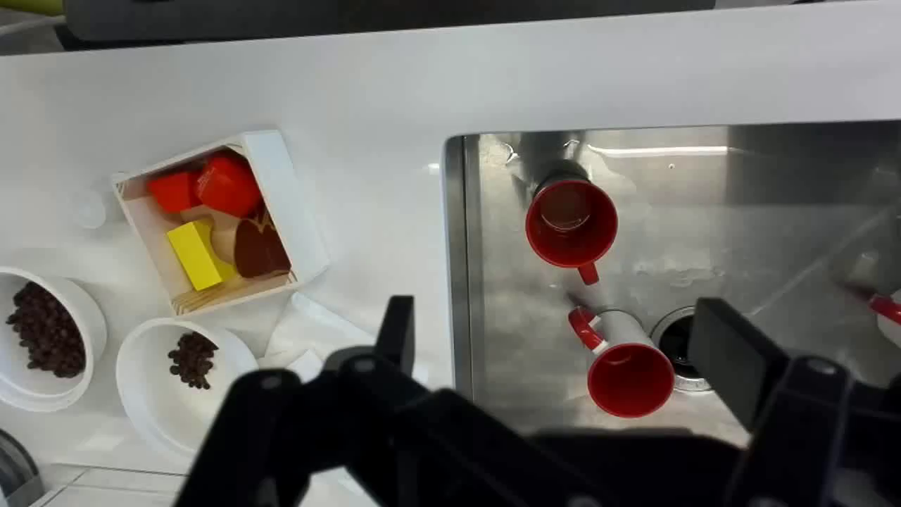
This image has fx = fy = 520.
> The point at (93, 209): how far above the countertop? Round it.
5 cm
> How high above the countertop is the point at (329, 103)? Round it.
0 cm
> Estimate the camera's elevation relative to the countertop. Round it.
45 cm
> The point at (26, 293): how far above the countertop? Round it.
2 cm
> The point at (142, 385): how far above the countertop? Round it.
3 cm
